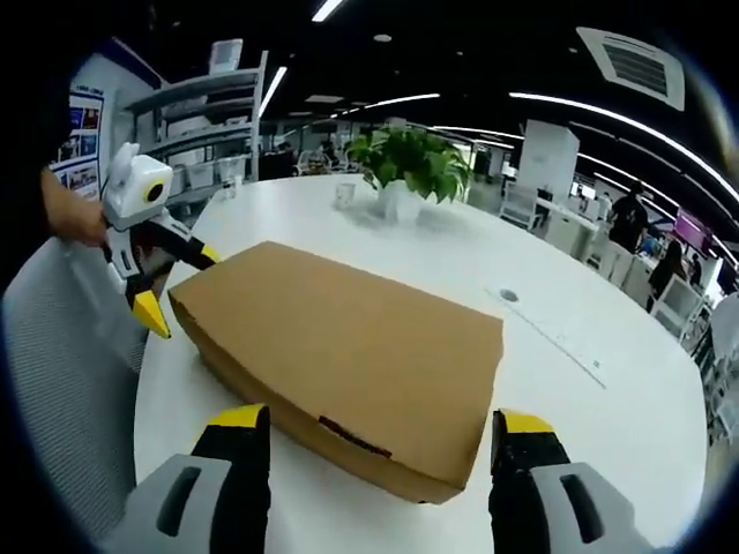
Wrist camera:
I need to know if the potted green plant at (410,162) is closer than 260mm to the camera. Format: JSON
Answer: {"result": false}
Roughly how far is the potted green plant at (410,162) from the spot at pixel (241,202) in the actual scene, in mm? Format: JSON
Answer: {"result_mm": 723}
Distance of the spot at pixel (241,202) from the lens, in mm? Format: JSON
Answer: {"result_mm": 859}
